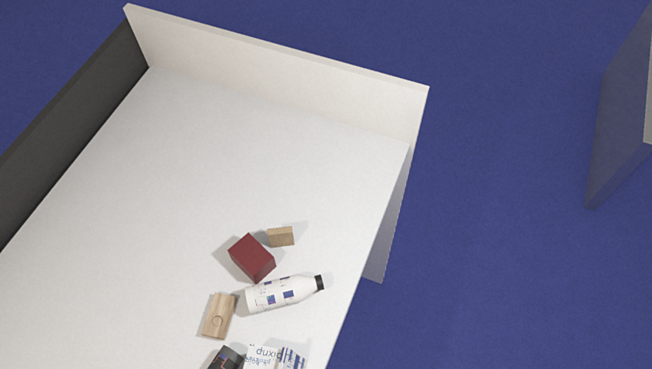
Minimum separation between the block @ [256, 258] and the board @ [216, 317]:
1.7 inches
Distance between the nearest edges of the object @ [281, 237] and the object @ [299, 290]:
3.0 inches
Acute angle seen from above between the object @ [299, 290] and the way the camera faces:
77 deg
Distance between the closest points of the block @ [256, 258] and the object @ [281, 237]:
0.8 inches
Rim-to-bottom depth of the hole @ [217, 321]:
0.2 inches
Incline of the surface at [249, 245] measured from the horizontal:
0 deg
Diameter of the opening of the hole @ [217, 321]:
0.8 inches
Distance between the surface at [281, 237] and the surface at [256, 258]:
2.6 inches
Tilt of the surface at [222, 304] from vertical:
90 deg
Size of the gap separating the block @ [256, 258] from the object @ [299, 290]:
0.4 inches
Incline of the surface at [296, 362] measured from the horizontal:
69 deg
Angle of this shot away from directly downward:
32 deg
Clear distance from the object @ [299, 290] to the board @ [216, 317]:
0.8 inches
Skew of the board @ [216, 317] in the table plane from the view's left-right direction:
78 deg
